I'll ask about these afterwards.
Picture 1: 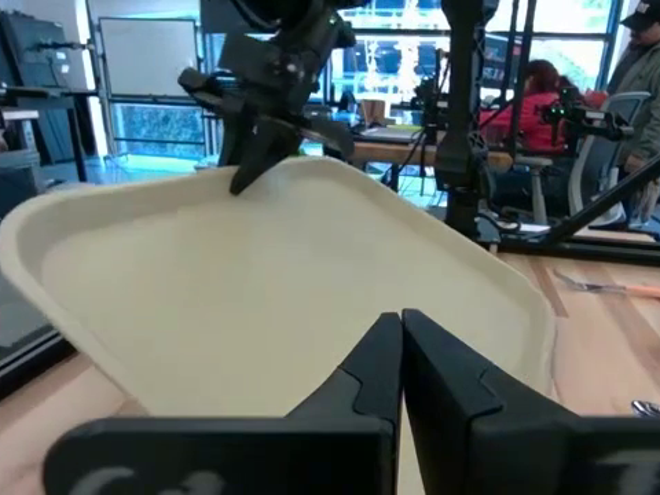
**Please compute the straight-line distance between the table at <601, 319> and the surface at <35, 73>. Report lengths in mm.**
I get 4819mm.

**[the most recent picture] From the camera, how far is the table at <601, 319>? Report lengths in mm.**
Estimated at 505mm.

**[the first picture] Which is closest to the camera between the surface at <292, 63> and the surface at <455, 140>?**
That would be the surface at <292, 63>.

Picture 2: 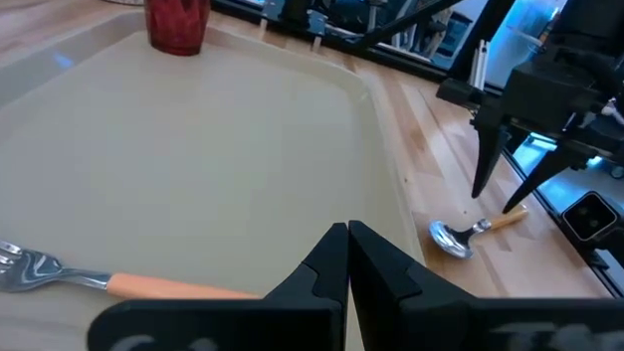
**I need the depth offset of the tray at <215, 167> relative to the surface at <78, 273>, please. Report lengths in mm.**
Something like 103mm.

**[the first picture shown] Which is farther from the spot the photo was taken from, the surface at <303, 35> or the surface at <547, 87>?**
The surface at <547, 87>, it's more distant.

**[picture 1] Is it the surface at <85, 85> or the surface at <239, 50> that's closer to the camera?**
The nearer one is the surface at <239, 50>.

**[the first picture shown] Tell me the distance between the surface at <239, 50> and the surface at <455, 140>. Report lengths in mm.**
Estimated: 396mm.

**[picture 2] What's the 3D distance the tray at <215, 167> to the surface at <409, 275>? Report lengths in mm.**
About 237mm apart.

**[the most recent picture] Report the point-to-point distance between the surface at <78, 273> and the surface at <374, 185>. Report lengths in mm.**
Looks like 246mm.

